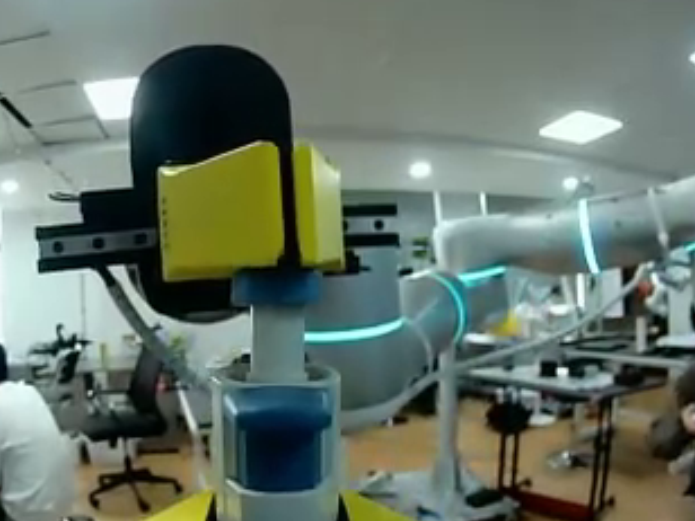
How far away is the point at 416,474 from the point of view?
2.615 meters

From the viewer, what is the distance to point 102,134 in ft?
11.131

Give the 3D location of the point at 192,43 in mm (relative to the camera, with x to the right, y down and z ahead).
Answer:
(-819, -1248, 2413)

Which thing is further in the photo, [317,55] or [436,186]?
[436,186]

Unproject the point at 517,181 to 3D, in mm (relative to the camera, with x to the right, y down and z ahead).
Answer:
(2152, -1015, 5725)

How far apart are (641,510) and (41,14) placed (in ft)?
13.061

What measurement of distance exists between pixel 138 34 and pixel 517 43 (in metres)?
2.190

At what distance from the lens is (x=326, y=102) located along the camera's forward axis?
350.8 centimetres

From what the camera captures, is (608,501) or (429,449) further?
(429,449)

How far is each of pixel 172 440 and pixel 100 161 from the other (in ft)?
8.193

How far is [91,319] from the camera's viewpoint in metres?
4.626

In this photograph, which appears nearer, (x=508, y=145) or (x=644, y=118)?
(x=644, y=118)

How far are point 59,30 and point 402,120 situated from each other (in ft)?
9.079

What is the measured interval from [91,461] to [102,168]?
2569 mm

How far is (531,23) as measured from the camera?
238.5 centimetres

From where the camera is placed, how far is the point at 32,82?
2.332 m

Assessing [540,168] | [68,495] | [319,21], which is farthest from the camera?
[540,168]

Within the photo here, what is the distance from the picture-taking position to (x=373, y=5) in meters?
2.262

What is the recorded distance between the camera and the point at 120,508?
91.67 inches

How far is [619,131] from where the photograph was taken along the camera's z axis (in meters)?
4.074

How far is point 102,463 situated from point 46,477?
2.026 m

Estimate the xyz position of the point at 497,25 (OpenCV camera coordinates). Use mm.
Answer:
(902, -1361, 2450)

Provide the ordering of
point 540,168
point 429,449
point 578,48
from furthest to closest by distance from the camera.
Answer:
point 540,168, point 429,449, point 578,48
